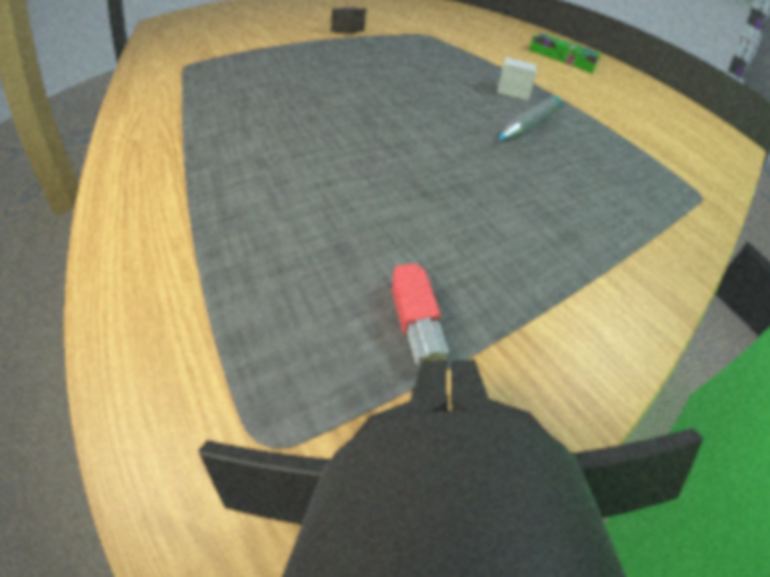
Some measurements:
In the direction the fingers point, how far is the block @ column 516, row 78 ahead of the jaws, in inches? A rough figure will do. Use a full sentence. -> Along the gripper's pointing direction, the block @ column 516, row 78 lies ahead of the fingertips by 11 in.
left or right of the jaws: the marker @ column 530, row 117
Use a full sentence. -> In this image, the marker @ column 530, row 117 sits on the gripper's right.
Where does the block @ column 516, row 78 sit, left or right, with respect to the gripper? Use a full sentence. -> To reach the block @ column 516, row 78, the hand has to go right.
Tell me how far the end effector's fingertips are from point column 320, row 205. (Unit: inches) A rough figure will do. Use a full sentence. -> The separation between the fingertips and point column 320, row 205 measures 5 in.
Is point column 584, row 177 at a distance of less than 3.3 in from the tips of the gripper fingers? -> No.
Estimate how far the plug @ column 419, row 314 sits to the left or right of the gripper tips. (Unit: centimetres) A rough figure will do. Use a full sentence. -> The off-center distance of the plug @ column 419, row 314 from the gripper centerline is 1 cm left.
